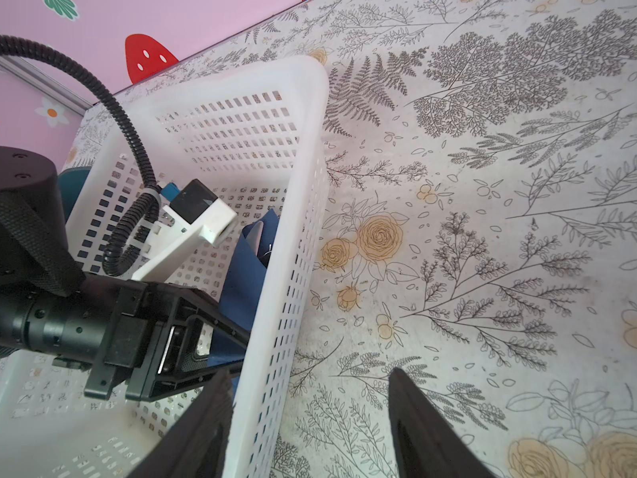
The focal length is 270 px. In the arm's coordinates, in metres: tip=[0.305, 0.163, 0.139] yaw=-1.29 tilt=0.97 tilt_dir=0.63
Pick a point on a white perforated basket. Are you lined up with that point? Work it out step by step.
White perforated basket: pixel (230, 128)
Spot straight below the gripper: (382, 371)
Error right in the picture: about -0.108 m
Error up in the picture: about 0.203 m
Picture right, in the arm's axes = (cos(yaw), sin(yaw)) = (cos(-1.29), sin(-1.29)) = (0.277, -0.961)
Picture up, in the arm's axes = (-sin(yaw), cos(yaw)) = (0.961, 0.277)
Move = error right * picture right + error up * picture up = -0.108 * (0.277, -0.961) + 0.203 * (0.961, 0.277) = (0.165, 0.160) m
Goal = tip + move = (0.305, 0.163) + (0.165, 0.160) = (0.470, 0.323) m
Distance to move = sqrt(0.165^2 + 0.160^2) = 0.230 m
Lined up (within 0.02 m)? 0.230 >= 0.02, so no
